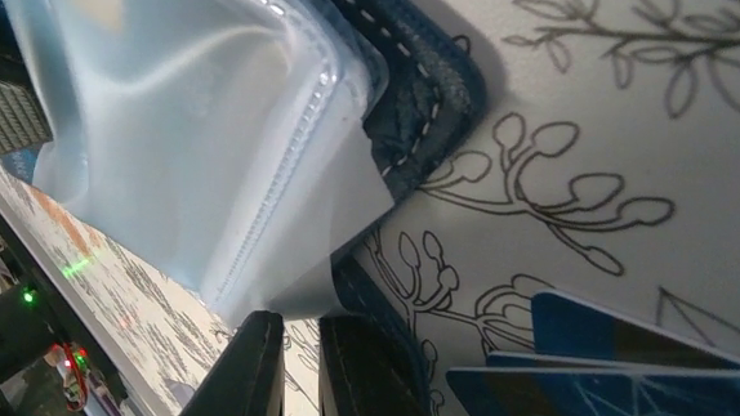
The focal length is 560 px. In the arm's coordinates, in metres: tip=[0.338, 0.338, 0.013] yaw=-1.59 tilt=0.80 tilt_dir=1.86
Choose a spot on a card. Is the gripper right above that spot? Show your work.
Card: at (548, 406)
Where the gripper would land: (312, 336)
Gap right in the picture ≈ 0.036 m
Gap up in the picture ≈ 0.020 m (measured parallel to the ground, though from here the point appears below the landing spot)
Picture right, in the arm's axes = (cos(yaw), sin(yaw)) = (cos(-1.59), sin(-1.59)) = (-0.019, -1.000)
Picture up, in the arm's axes = (-sin(yaw), cos(yaw)) = (1.000, -0.019)
Move = gap right · picture right + gap up · picture up = 0.036 · (-0.019, -1.000) + 0.020 · (1.000, -0.019) = (0.019, -0.036) m
Target = tip + move = (0.338, 0.338) + (0.019, -0.036) = (0.357, 0.302) m
Length of the move = √(0.019² + (-0.036)²) = 0.041 m
Lined up (within 0.02 m)? 0.041 ≥ 0.02, so no
